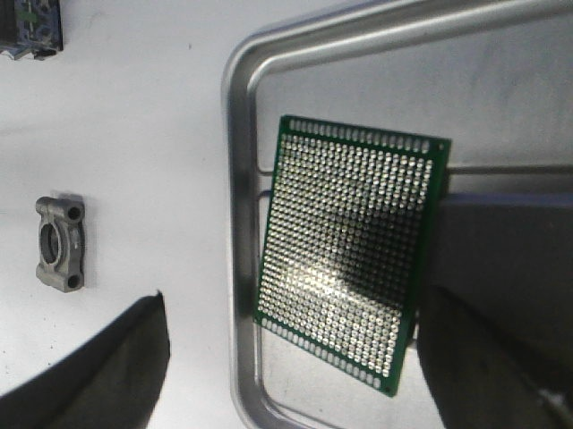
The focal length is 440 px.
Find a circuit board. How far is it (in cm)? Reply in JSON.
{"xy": [356, 189], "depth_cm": 14.0}
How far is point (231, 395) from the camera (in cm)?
17.5
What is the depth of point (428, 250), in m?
0.129
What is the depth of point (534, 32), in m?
0.108
